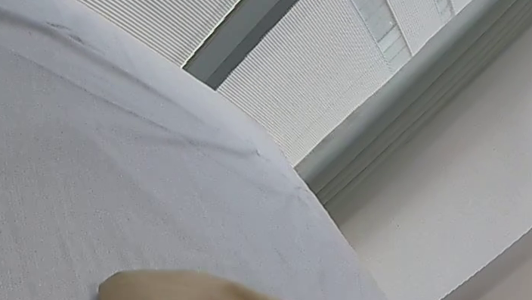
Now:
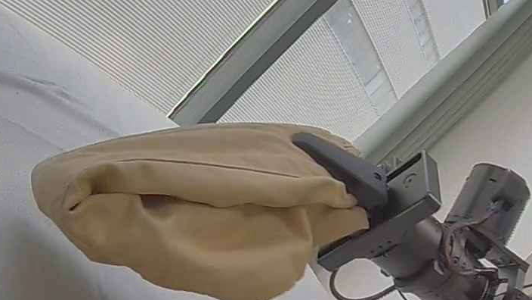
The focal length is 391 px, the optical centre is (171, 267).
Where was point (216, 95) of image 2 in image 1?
[226, 50]
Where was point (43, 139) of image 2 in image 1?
[60, 76]
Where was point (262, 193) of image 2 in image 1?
moved
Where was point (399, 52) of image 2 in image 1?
[412, 7]
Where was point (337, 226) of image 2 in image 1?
moved
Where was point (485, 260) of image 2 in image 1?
moved
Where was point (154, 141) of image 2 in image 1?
moved
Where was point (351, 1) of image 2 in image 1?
out of view
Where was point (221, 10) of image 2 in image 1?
out of view
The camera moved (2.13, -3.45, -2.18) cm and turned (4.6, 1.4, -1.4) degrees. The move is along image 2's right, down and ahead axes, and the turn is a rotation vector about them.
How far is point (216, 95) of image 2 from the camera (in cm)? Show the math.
In image 1: (226, 50)
Lens distortion: too large to triangulate
Estimated depth ≈ 138.0 cm
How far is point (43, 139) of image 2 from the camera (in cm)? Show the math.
In image 1: (60, 76)
Lens distortion: too large to triangulate
Estimated depth ≈ 49.8 cm
